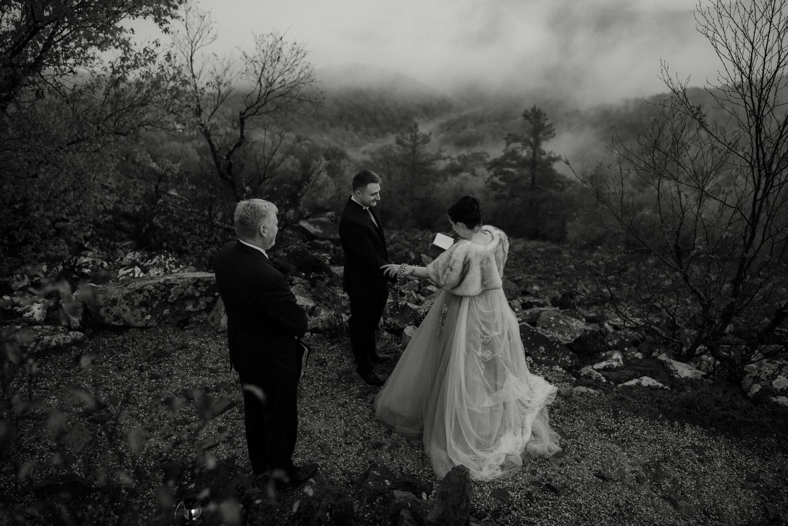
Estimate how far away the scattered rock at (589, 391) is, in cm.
526.6
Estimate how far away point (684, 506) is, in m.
3.588
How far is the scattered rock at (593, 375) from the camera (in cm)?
576.6
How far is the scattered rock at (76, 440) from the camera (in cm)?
395.7
